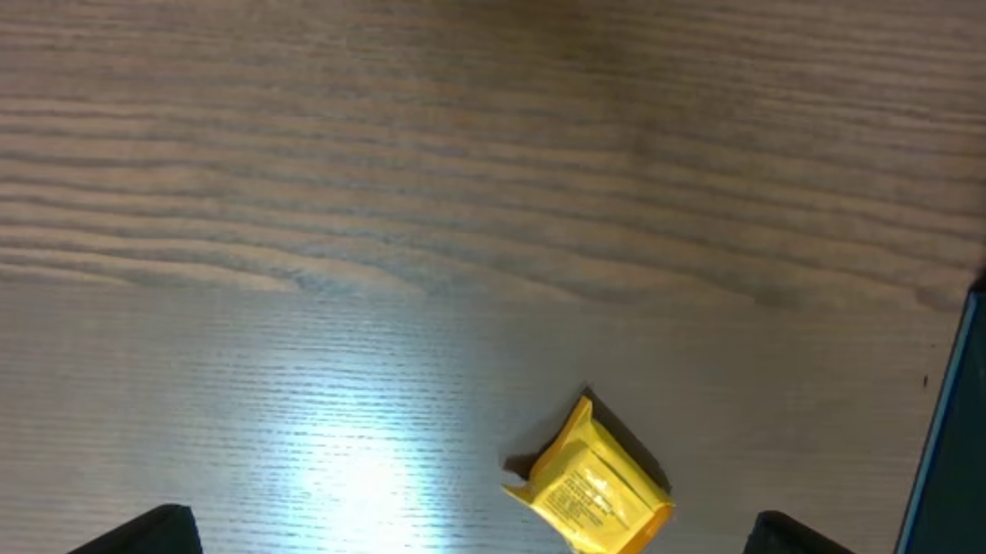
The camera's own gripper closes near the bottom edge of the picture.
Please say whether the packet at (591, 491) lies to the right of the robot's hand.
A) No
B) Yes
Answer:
B
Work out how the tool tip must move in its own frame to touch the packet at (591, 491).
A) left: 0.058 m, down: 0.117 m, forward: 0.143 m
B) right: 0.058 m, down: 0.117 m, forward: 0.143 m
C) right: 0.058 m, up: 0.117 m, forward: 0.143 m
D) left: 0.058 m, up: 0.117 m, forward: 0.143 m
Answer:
B
